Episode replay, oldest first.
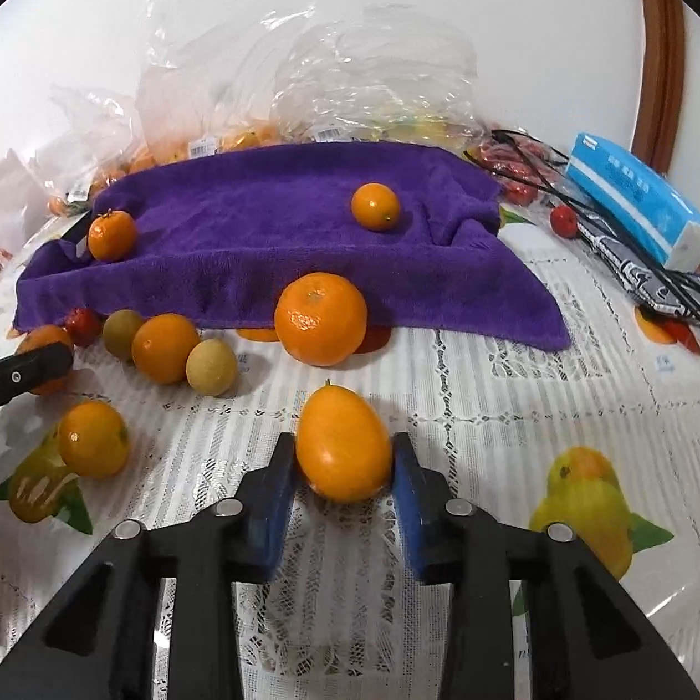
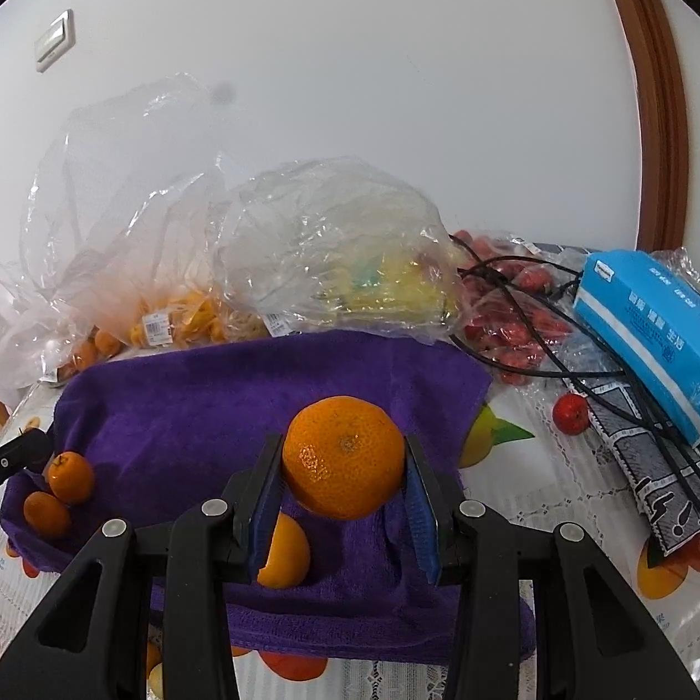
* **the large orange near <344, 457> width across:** 1.5 in
